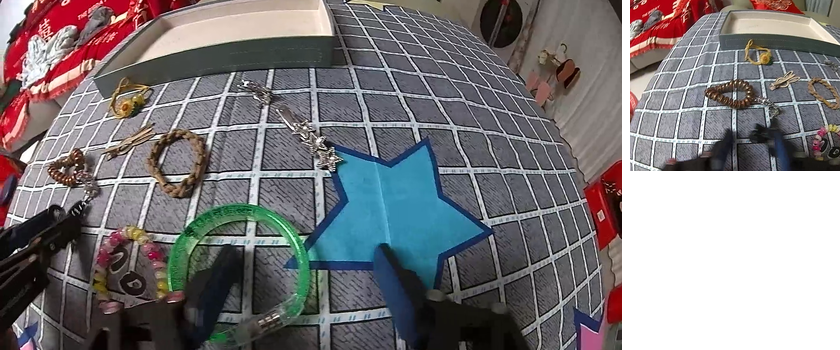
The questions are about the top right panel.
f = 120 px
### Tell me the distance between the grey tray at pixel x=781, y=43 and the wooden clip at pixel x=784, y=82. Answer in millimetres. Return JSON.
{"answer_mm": 91}

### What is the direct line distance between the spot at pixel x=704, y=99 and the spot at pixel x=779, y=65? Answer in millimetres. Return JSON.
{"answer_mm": 132}

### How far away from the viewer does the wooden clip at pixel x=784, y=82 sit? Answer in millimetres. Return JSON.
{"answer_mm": 164}

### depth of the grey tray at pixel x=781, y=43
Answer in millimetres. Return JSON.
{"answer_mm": 209}

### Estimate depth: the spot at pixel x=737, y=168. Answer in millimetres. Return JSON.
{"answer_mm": 97}

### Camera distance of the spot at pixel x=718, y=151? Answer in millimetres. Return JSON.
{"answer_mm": 76}

